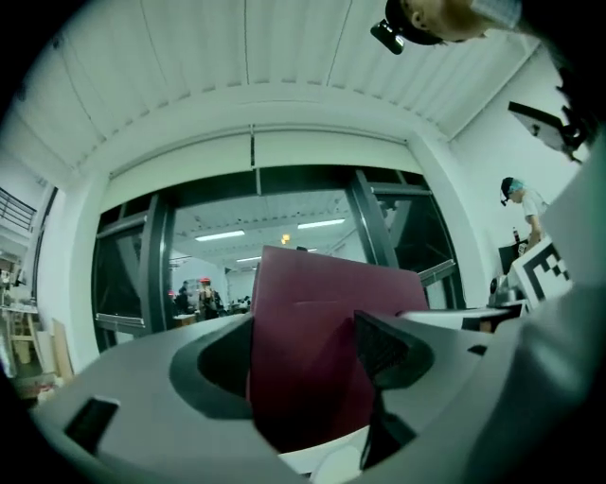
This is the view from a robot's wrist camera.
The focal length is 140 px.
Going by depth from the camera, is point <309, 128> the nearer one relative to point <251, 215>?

yes

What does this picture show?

A fisheye view of a white-walled room with large dark-framed windows, people around, and a gripper in front with a flat dark red item between its fingers.

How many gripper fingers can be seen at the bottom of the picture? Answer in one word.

Two

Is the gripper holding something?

Yes, it is holding a flat maroon object.

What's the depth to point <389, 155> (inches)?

about 43.0in

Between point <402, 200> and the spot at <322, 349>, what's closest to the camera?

the spot at <322, 349>

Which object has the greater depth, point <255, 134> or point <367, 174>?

point <367, 174>

